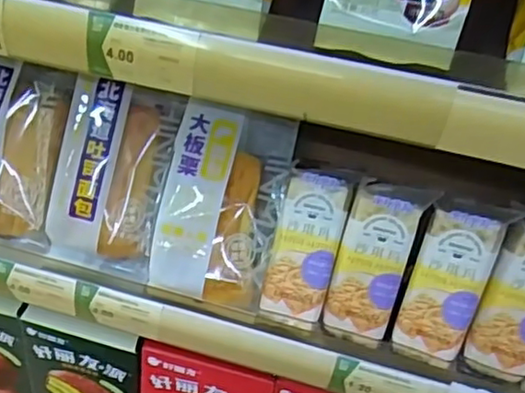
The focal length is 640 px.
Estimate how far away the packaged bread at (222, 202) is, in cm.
47.9
